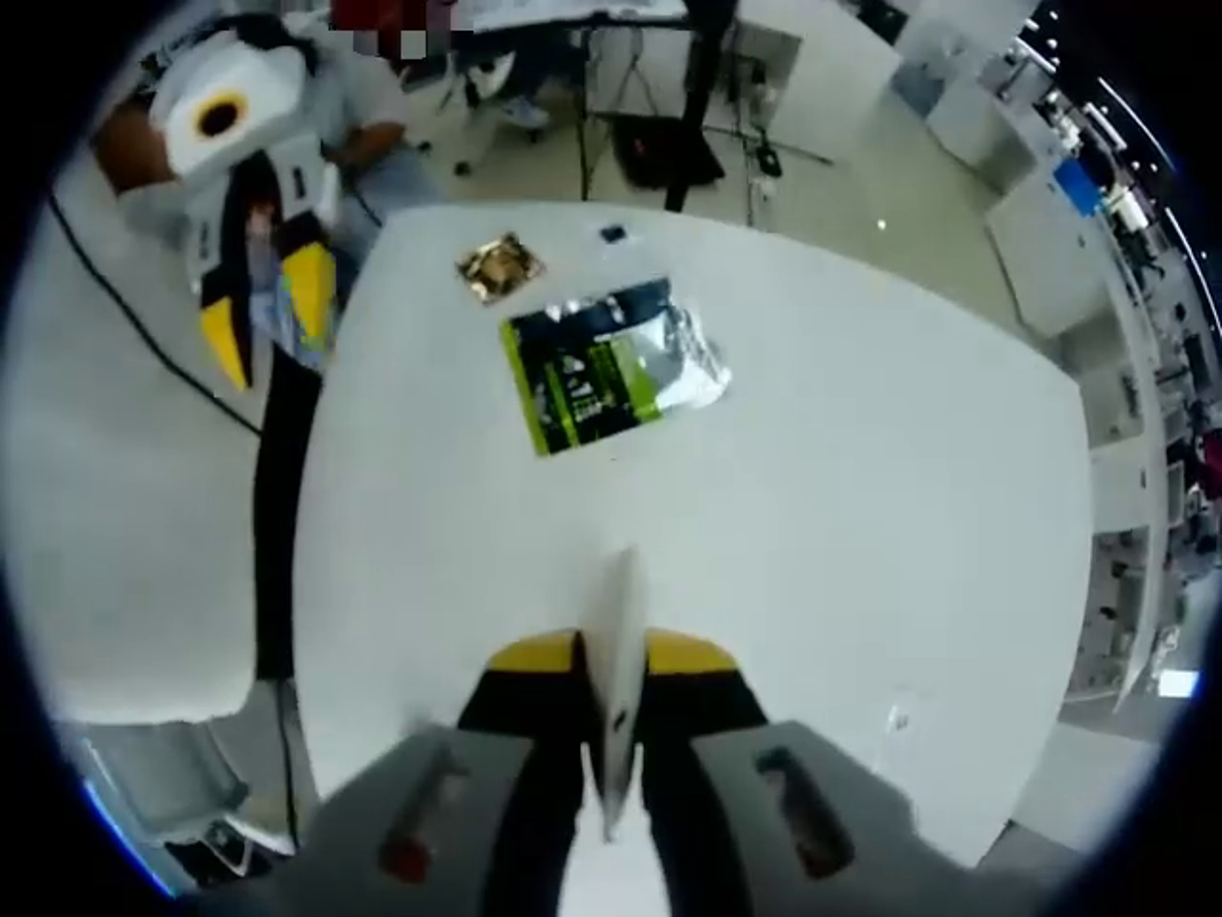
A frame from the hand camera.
- Looking at the picture, what's the actual width of the green-and-black foil packet at column 606, row 365?
[1] 334 millimetres
[2] 225 millimetres
[3] 152 millimetres
[4] 103 millimetres
- [3]
- Work out how far the green-and-black foil packet at column 606, row 365 is from the small gold wrapper at column 499, row 268.
[1] 41 millimetres
[2] 133 millimetres
[3] 74 millimetres
- [2]
- Give me the depth of the small gold wrapper at column 499, row 268.
[1] 622 millimetres
[2] 311 millimetres
- [2]
